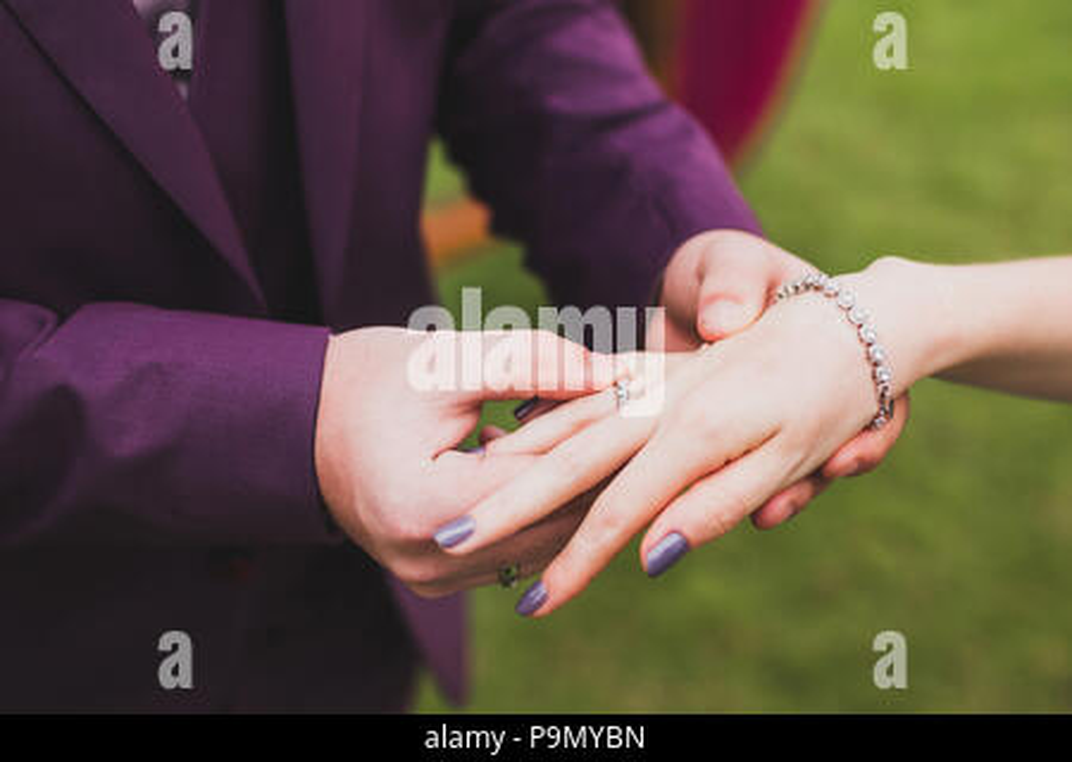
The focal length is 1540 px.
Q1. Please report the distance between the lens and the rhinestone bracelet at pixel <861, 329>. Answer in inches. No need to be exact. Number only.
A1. 21

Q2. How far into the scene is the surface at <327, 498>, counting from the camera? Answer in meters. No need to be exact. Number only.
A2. 0.48

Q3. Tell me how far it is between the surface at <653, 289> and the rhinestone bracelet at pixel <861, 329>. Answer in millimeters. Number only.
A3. 84

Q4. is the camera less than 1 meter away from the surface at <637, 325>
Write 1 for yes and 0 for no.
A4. 1

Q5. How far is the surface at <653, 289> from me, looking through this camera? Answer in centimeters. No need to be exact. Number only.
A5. 57

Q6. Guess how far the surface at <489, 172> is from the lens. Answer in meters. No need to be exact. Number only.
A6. 0.62

